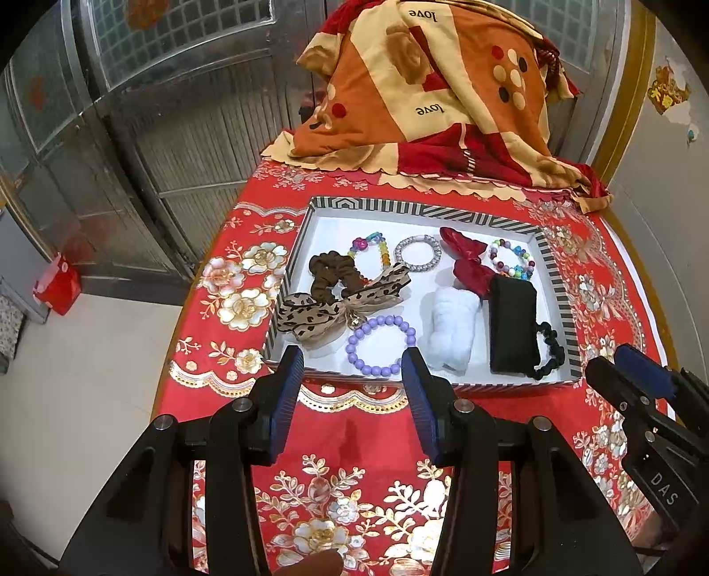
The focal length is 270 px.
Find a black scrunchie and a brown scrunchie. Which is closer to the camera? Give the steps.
Black scrunchie: at (554, 351), depth ~ 24.5 cm
Brown scrunchie: at (331, 273), depth ~ 29.9 cm
Compare the depths: 24.5 < 29.9
Closer to the camera: black scrunchie
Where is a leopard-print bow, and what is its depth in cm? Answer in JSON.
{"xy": [328, 310], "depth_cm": 26.5}
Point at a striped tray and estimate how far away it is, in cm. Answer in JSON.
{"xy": [559, 284], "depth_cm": 27.2}
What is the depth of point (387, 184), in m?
0.425
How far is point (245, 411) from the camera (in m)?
0.074
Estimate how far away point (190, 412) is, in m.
0.229
